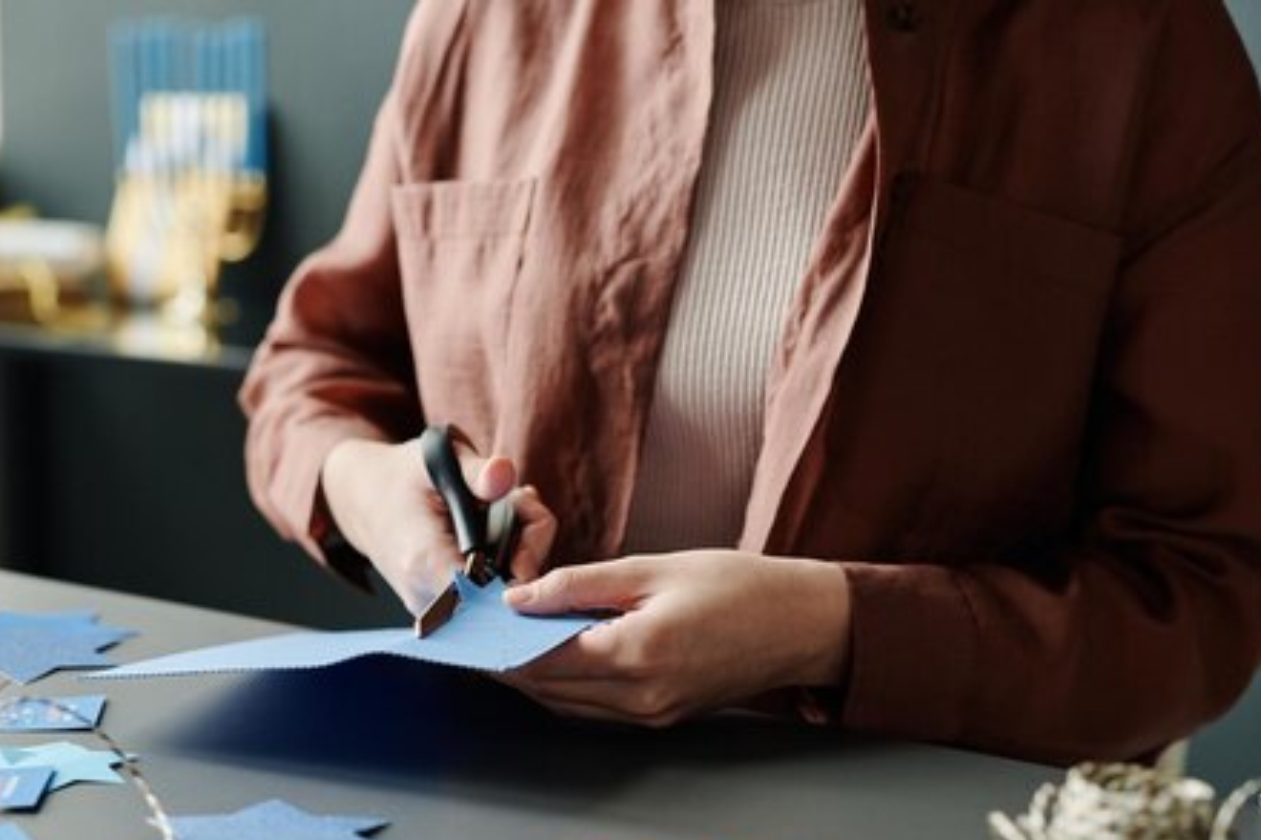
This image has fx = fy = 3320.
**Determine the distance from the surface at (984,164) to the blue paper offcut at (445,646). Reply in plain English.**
Roughly 41 cm in a straight line.

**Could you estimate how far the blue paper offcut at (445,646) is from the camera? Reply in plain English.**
It's 139 cm away.

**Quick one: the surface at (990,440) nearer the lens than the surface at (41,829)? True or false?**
false

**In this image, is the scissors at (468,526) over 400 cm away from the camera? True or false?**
false

